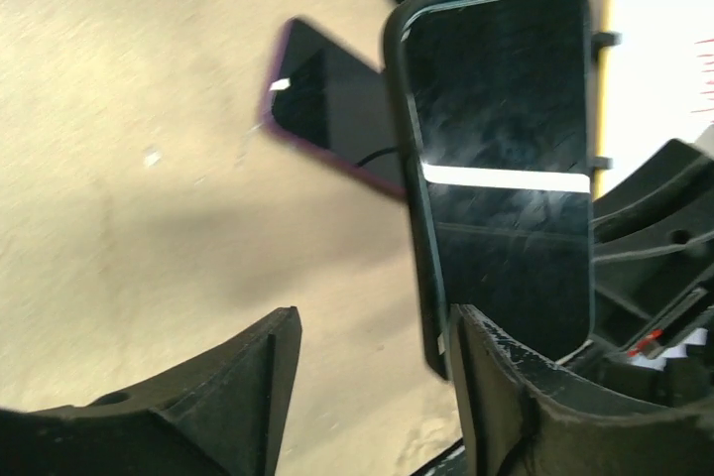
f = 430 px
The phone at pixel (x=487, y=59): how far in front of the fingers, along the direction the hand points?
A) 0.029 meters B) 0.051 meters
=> B) 0.051 meters
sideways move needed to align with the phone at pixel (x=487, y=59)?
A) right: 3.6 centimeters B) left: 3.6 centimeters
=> A) right: 3.6 centimeters
